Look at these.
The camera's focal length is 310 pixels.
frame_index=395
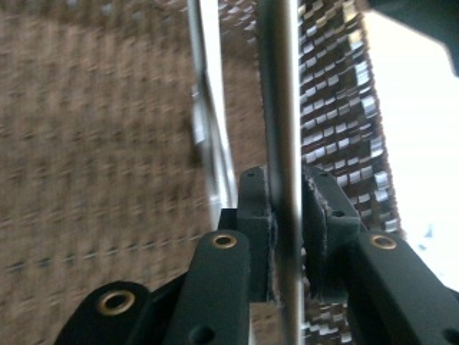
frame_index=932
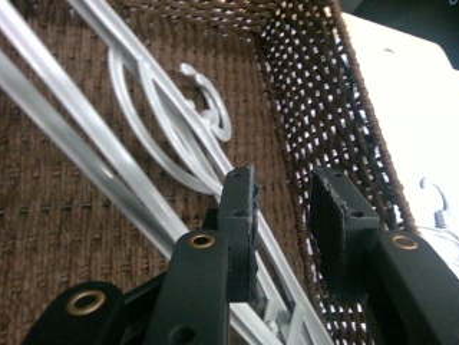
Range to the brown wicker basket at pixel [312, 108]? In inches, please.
11.1 inches
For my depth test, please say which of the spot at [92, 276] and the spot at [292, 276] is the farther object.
The spot at [292, 276]
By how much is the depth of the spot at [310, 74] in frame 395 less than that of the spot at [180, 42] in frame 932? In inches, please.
2.6 inches
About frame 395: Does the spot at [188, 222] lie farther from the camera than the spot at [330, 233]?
Yes
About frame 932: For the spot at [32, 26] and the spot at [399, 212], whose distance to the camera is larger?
The spot at [32, 26]
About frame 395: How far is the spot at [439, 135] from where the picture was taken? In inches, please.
19.9 inches
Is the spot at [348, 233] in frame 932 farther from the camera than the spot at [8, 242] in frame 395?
No
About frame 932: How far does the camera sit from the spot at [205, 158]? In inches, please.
9.4 inches
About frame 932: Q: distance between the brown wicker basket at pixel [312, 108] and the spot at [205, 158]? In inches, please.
4.5 inches
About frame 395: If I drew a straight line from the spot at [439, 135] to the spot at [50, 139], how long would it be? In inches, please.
22.2 inches
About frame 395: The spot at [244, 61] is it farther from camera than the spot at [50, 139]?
Yes
